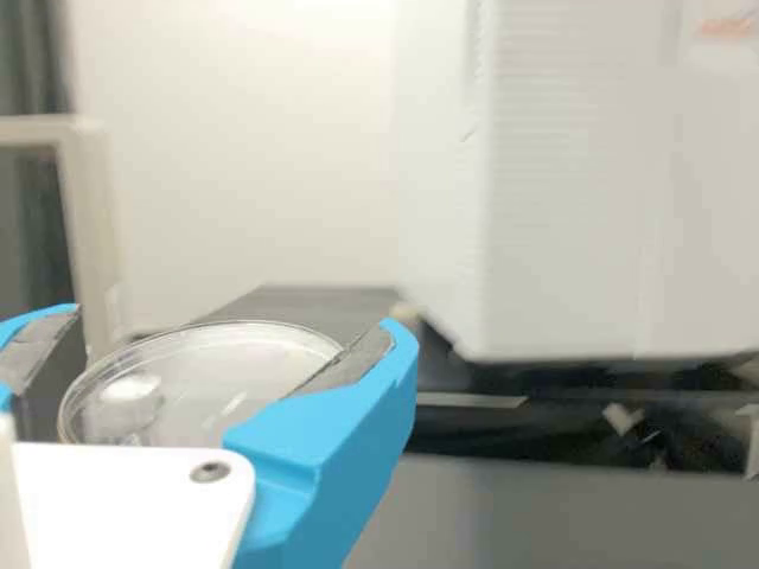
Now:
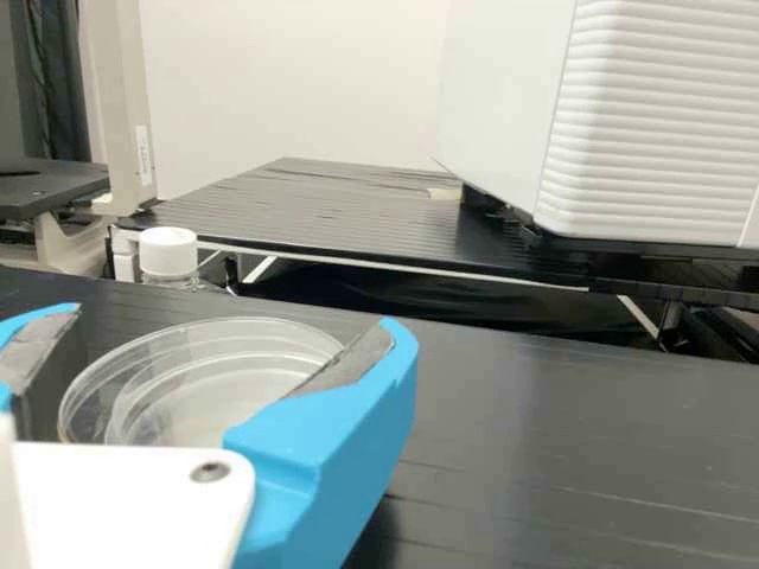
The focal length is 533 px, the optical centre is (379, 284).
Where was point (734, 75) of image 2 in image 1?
[598, 213]
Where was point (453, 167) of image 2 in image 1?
[409, 288]
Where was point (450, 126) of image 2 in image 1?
[403, 251]
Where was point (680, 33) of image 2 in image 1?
[544, 186]
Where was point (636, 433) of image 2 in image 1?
[502, 552]
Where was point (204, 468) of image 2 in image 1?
on the gripper
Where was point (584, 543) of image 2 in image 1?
out of view
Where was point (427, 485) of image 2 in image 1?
out of view
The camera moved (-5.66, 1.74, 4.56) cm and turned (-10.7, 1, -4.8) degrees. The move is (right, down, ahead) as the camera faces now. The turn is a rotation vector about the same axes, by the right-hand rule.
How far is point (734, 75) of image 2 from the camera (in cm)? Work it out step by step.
In image 1: (598, 213)
Lens distortion: small
Corrected for the turn = (598, 213) rotated by (10.7, -1, 4.8) degrees = (605, 128)
Shift in x = 605 - 734 = -129 px
Pixels from centre = 605 - 379 = 226 px
Depth = (focal length * move right - pixels from centre * move ahead) / shift = (533 * (-5.66) - 226 * 4.56) / (-129) = (-3016.78 - 1030.56) / (-129) = -4047.34 / (-129) = 31.4 cm
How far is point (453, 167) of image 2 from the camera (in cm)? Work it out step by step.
In image 1: (409, 288)
Lens distortion: small
Corrected for the turn = (409, 288) rotated by (10.7, -1, 4.8) degrees = (404, 190)
Shift in x = 404 - 453 = -49 px
Pixels from centre = 404 - 379 = 25 px
Depth = (focal length * move right - pixels from centre * move ahead) / shift = (533 * (-5.66) - 25 * 4.56) / (-49) = (-3016.78 - 114) / (-49) = -3130.78 / (-49) = 63.9 cm
